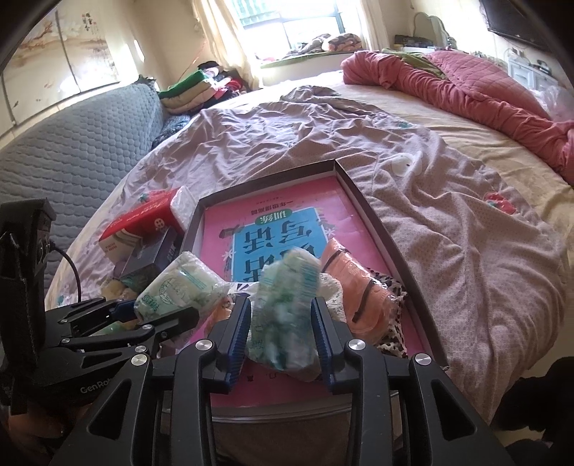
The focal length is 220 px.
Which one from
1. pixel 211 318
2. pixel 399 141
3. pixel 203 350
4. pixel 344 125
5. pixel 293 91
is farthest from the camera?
pixel 293 91

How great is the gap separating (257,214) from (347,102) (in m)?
0.52

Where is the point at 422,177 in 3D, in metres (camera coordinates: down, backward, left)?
(-0.097, -0.260, -0.199)

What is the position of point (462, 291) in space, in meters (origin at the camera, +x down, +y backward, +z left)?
(0.043, -0.152, -0.167)

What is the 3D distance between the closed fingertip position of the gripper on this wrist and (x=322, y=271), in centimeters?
5.6

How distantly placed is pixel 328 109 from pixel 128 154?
1.08 metres

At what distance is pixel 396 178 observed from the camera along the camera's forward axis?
27.3 centimetres

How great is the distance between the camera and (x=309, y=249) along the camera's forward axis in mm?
240

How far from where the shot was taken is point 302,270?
130 mm

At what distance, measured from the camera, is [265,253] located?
254mm

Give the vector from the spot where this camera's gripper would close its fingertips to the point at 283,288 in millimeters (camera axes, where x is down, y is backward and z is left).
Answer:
(-11, -1, 1)

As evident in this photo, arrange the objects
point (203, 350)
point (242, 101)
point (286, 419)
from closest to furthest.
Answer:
point (203, 350), point (286, 419), point (242, 101)

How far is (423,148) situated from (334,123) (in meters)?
0.26

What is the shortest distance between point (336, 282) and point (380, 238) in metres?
0.10

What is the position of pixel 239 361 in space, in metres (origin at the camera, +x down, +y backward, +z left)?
(0.048, -0.081, 0.018)

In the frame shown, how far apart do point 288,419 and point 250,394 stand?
49mm

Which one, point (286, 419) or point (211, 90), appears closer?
point (286, 419)

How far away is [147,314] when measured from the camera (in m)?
0.15

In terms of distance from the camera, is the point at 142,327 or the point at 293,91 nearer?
the point at 142,327

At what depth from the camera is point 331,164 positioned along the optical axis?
311 mm

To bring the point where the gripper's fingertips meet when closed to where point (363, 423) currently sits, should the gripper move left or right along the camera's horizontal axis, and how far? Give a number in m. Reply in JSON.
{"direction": "right", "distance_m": 0.020}

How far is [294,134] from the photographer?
1.675 feet

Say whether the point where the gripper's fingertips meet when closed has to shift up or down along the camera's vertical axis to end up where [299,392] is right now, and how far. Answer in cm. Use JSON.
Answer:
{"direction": "down", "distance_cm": 7.8}

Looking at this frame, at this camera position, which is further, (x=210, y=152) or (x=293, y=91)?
(x=293, y=91)

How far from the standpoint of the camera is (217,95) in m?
1.50

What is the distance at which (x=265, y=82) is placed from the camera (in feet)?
7.38

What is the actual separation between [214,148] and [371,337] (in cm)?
59.8
